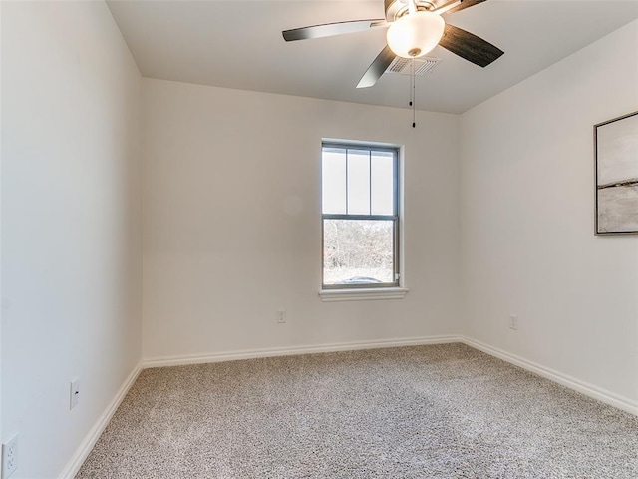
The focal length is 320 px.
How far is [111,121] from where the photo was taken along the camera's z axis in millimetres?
1999

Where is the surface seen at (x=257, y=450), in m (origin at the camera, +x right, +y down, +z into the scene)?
(-0.31, 1.08, 1.63)

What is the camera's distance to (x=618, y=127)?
2066 millimetres

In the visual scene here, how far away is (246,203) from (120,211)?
1041 mm

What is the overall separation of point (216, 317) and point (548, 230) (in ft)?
9.43

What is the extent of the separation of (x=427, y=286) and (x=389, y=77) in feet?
6.79

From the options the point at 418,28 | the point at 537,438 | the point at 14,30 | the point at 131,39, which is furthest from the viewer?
the point at 131,39

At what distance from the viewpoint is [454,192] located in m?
3.49

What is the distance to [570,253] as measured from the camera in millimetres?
2383

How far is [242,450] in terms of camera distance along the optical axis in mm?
1632

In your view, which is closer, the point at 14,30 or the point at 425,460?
the point at 14,30

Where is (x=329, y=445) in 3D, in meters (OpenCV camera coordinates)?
(0.05, 1.07, 1.67)

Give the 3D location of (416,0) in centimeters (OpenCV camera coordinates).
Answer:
(47, -115, 154)

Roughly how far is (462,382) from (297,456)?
4.82 ft

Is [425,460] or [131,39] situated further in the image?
[131,39]

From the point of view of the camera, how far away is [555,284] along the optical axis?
250 centimetres

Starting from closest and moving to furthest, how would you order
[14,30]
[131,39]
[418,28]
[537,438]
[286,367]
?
[14,30], [418,28], [537,438], [131,39], [286,367]

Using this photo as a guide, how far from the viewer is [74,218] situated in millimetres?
1515

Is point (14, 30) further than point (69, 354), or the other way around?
point (69, 354)

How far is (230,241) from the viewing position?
2.91 metres

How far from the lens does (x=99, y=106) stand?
1806 mm

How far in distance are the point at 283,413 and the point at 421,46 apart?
7.03 ft

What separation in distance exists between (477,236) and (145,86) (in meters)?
3.40
